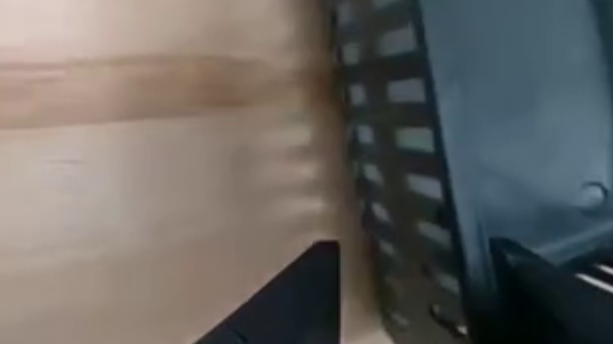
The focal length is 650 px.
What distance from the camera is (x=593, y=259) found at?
0.154 metres

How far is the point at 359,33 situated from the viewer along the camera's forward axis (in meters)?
0.109

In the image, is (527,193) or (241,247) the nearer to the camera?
(241,247)

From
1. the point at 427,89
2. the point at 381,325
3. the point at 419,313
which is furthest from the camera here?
the point at 381,325

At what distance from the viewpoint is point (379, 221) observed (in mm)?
119

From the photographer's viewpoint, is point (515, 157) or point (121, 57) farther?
point (515, 157)

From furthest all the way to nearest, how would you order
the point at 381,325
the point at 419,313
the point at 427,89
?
the point at 381,325 > the point at 419,313 > the point at 427,89

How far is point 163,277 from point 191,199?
0.014 metres

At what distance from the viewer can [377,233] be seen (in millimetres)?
122

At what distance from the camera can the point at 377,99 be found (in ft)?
0.350

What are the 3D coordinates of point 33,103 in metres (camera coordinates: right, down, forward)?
(-0.040, -0.010, 0.098)

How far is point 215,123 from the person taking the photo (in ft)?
0.377

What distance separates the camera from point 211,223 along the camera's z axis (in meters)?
0.114

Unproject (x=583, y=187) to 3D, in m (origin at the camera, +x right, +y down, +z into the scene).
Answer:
(0.071, 0.004, 0.160)

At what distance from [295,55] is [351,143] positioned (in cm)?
2.0

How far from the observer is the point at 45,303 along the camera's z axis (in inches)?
3.87

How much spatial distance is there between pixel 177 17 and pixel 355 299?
0.065m

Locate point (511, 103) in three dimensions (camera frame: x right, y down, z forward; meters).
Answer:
(0.049, -0.016, 0.150)

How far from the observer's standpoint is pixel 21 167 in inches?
3.82

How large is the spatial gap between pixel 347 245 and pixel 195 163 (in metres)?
0.037

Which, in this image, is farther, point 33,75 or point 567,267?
point 567,267

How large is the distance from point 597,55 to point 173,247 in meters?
0.118
